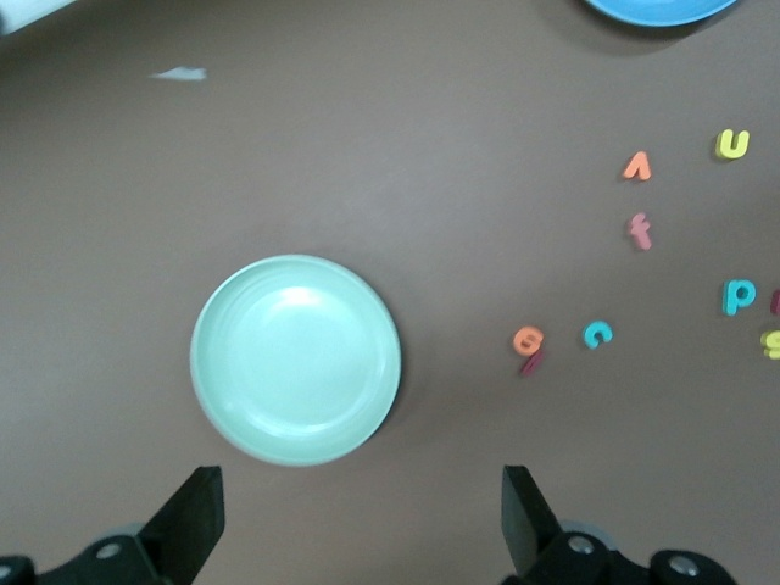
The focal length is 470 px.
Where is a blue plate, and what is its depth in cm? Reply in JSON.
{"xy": [296, 347], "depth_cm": 45.8}
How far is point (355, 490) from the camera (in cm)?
47.0
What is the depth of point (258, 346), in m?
0.461
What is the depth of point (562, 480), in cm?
45.6
